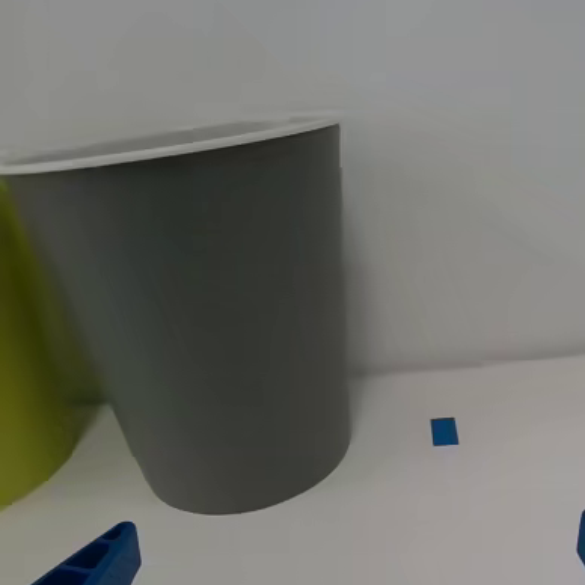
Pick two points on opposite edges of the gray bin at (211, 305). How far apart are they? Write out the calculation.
Actual size ~ 28.2 cm
Edges: (167, 135), (221, 512)
Size in the image = sqrt((221 - 167)**2 + (512 - 135)**2) = 381 px
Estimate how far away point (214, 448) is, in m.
0.362
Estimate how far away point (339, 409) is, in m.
0.414
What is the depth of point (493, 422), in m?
0.451
